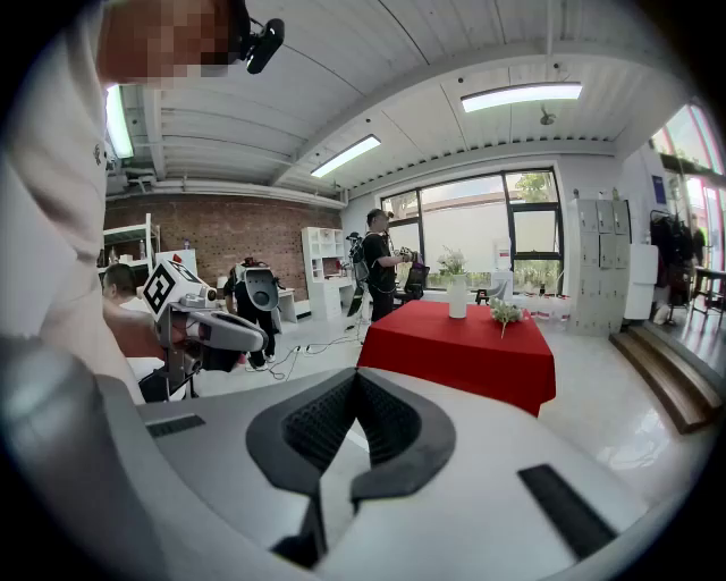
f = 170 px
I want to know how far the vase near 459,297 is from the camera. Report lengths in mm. 837 millimetres
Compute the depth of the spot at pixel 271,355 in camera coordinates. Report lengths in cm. 194.4 centimetres
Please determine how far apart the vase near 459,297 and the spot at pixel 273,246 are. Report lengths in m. 3.349 metres
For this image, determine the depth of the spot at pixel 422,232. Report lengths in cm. 343.6 centimetres
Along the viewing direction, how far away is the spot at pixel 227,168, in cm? 209.9 centimetres
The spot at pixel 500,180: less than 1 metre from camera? no
